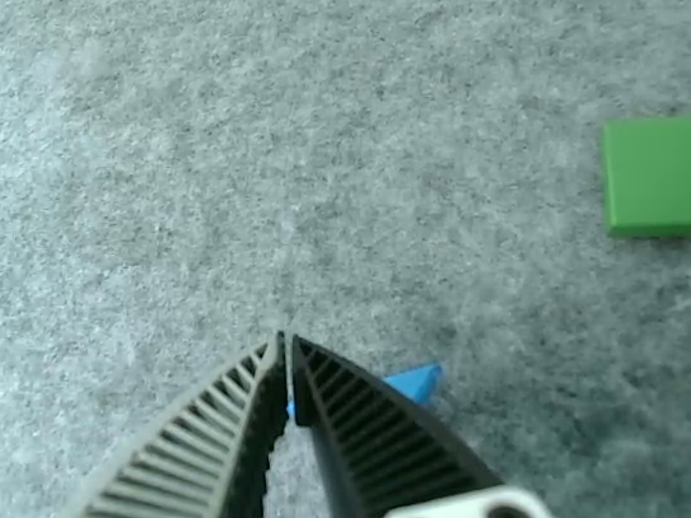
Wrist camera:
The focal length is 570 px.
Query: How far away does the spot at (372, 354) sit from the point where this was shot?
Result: 0.177 metres from the camera.
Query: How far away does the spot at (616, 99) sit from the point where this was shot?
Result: 0.182 metres from the camera.
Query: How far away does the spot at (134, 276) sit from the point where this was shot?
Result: 0.213 metres from the camera.
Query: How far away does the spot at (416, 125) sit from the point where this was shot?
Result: 0.199 metres from the camera.
